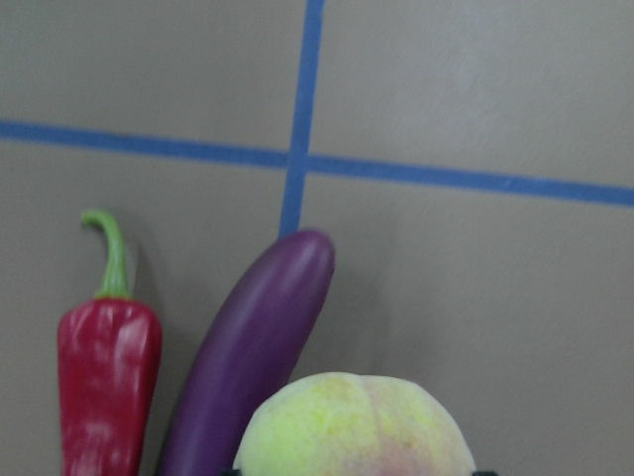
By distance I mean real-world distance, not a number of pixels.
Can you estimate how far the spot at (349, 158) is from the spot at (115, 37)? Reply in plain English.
I'd say 15.2cm.
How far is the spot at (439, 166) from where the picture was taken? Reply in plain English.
Looks like 24.6cm.
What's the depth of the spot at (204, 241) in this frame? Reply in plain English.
Maybe 24.0cm.
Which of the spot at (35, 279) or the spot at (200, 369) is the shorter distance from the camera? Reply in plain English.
Going with the spot at (200, 369).
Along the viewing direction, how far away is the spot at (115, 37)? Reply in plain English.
Roughly 26.1cm.
